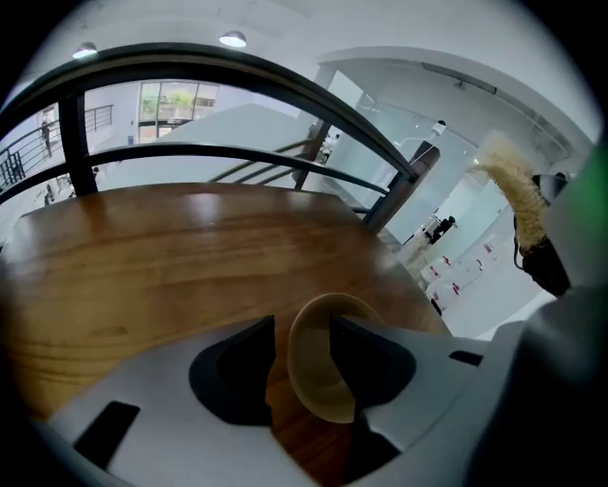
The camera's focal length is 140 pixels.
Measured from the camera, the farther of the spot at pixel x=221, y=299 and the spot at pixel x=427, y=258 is the spot at pixel x=427, y=258.
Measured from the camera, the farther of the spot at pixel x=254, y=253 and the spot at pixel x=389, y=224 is the spot at pixel x=389, y=224.
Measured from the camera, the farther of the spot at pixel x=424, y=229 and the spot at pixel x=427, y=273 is the spot at pixel x=424, y=229.
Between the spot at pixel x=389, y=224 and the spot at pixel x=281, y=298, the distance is 3.3m.
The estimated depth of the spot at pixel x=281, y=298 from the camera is 0.2m.
